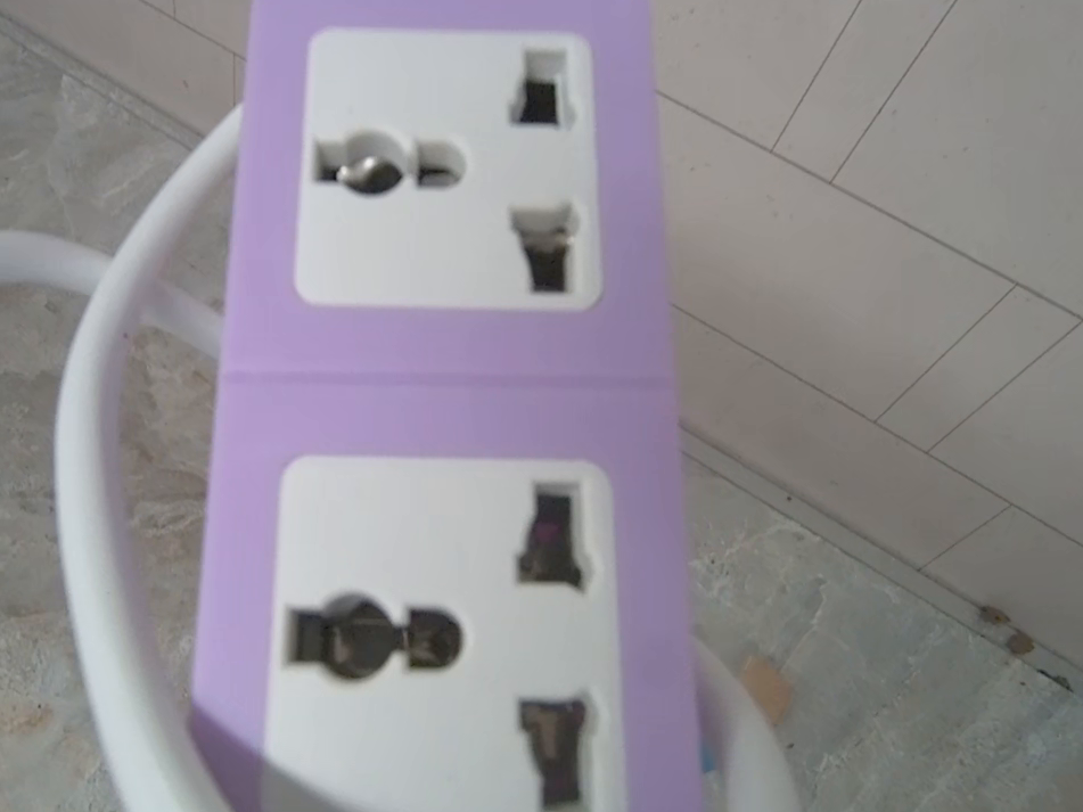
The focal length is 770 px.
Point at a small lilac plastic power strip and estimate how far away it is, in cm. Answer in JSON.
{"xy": [339, 379], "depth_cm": 7.9}
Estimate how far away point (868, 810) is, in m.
0.459
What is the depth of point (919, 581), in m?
0.559
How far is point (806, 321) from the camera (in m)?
0.494
